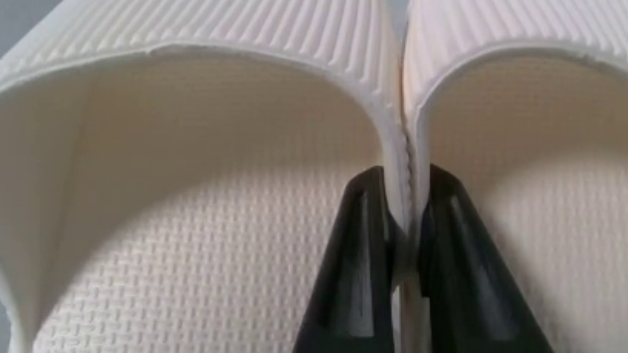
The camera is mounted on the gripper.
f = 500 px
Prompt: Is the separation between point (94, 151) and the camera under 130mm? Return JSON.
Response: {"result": false}

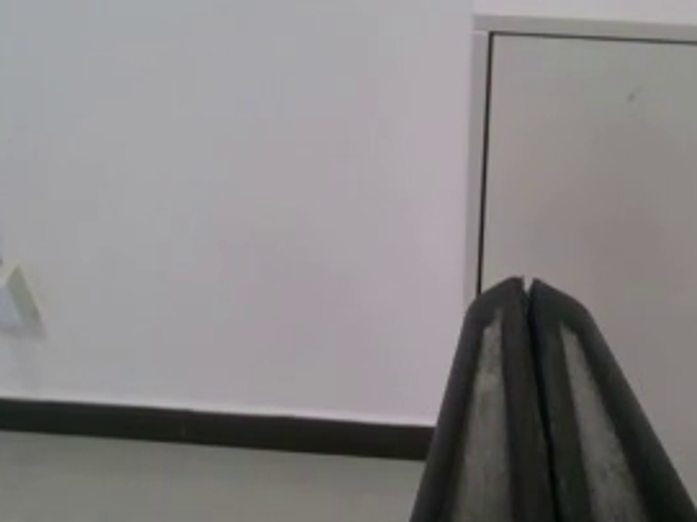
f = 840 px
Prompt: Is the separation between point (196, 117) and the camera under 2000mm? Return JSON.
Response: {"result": true}

